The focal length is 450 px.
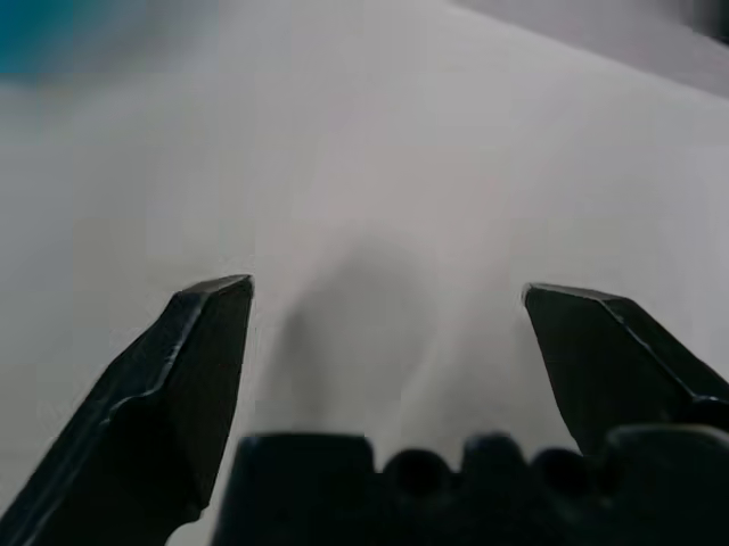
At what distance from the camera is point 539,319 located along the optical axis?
0.096 metres

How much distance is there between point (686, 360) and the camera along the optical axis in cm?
6.3

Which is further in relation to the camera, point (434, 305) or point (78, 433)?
point (434, 305)

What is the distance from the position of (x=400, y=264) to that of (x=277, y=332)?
4.0 centimetres

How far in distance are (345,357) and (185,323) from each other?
5.5cm

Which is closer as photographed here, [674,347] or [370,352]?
[674,347]

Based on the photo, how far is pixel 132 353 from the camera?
0.206 feet

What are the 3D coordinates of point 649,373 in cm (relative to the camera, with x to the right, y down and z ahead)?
(4.2, 1.5, 6.4)

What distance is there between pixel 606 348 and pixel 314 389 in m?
0.066

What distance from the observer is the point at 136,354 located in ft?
0.205

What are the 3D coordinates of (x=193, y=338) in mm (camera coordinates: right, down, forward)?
(-24, 10, 66)

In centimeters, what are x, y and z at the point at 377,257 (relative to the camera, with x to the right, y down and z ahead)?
(0.5, -0.4, 13.0)

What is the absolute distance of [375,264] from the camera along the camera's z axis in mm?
129

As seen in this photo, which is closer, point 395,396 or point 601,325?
point 601,325

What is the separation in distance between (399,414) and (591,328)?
0.167 feet

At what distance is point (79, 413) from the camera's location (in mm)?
57

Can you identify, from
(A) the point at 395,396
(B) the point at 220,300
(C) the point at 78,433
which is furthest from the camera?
(A) the point at 395,396

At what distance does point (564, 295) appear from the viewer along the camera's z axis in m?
0.086

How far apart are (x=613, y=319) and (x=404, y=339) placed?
0.056 m

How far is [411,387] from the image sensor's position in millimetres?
113

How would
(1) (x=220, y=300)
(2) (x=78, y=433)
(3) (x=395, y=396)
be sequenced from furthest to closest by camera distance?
(3) (x=395, y=396) → (1) (x=220, y=300) → (2) (x=78, y=433)

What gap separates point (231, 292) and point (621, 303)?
6.9cm

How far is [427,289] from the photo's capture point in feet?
0.415
